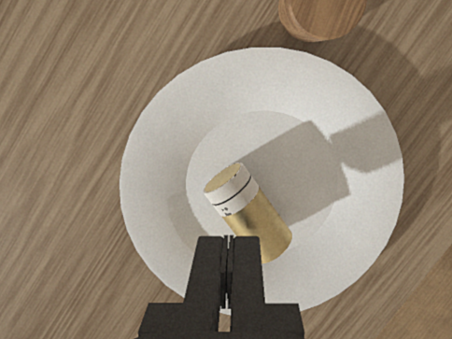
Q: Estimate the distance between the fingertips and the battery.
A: 22 millimetres
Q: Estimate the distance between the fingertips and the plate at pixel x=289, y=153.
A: 64 millimetres
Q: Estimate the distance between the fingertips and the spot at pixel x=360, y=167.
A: 87 millimetres
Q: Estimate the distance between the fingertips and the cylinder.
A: 126 millimetres
